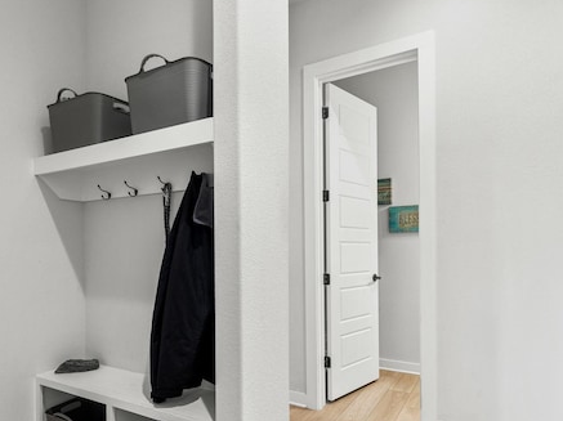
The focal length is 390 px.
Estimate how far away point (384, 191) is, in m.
3.71
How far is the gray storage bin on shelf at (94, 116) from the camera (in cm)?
179.7
